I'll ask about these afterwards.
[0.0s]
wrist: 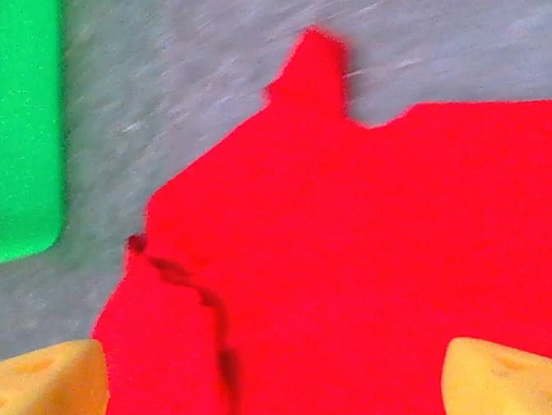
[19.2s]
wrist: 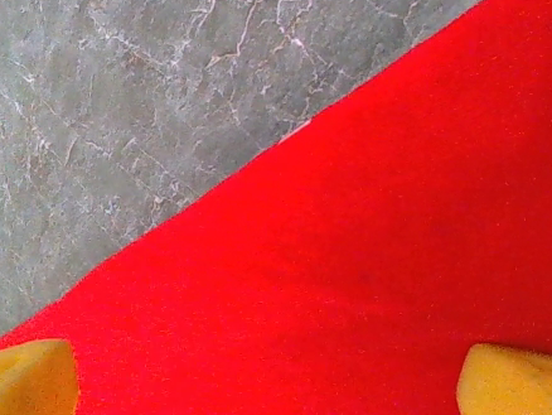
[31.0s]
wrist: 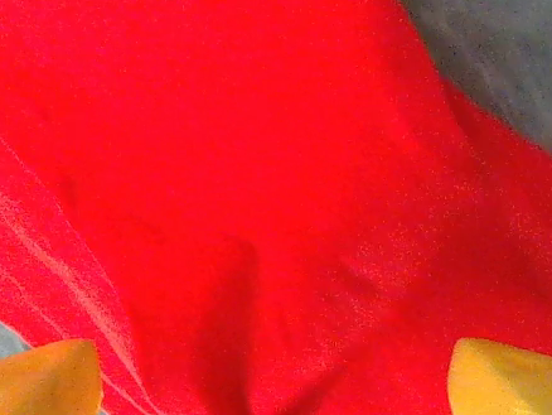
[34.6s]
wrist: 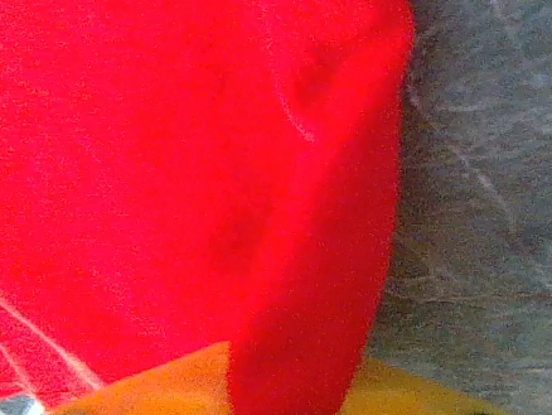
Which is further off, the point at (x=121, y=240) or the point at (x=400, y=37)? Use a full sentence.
Of the point at (x=121, y=240) and the point at (x=400, y=37), the more distant from the viewpoint is the point at (x=121, y=240).
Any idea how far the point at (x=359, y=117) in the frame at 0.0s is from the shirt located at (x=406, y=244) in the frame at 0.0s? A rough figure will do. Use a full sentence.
The segment joining the point at (x=359, y=117) in the frame at 0.0s and the shirt located at (x=406, y=244) in the frame at 0.0s has a length of 0.08 m.
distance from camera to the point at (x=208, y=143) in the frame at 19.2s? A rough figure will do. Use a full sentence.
The distance between the camera and the point at (x=208, y=143) in the frame at 19.2s comes out to 0.11 m.
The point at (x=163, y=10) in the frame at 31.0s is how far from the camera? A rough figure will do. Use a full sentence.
Relative to the camera, the point at (x=163, y=10) in the frame at 31.0s sits at a depth of 0.11 m.
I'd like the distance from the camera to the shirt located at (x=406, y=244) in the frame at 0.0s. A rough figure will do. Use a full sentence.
Seen from the camera, the shirt located at (x=406, y=244) in the frame at 0.0s lies at a depth of 0.26 m.
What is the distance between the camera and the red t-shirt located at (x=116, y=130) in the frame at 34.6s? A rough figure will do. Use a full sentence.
As far as I can tell, the red t-shirt located at (x=116, y=130) in the frame at 34.6s is 0.08 m from the camera.
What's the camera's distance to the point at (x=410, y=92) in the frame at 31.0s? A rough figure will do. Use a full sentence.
The point at (x=410, y=92) in the frame at 31.0s sits 0.09 m from the camera.
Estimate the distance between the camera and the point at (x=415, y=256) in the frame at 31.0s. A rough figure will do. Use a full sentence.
From where the picture was taken, the point at (x=415, y=256) in the frame at 31.0s is about 0.11 m away.
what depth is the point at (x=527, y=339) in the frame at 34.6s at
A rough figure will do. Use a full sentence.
The distance between the camera and the point at (x=527, y=339) in the frame at 34.6s comes out to 0.07 m.
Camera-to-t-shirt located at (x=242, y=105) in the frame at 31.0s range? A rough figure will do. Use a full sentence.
The distance from the camera to the t-shirt located at (x=242, y=105) in the frame at 31.0s is 0.11 m.
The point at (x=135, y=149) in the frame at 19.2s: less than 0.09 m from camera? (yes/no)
no
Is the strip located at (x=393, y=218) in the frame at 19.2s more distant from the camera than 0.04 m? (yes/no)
yes
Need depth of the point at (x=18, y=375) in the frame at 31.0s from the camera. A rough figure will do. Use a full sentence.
From the lens, the point at (x=18, y=375) in the frame at 31.0s is about 0.08 m away.
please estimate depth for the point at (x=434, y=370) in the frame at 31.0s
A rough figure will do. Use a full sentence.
The depth of the point at (x=434, y=370) in the frame at 31.0s is 0.13 m.
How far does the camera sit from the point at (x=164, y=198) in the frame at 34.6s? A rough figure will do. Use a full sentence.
The scene depth at the point at (x=164, y=198) in the frame at 34.6s is 0.08 m.
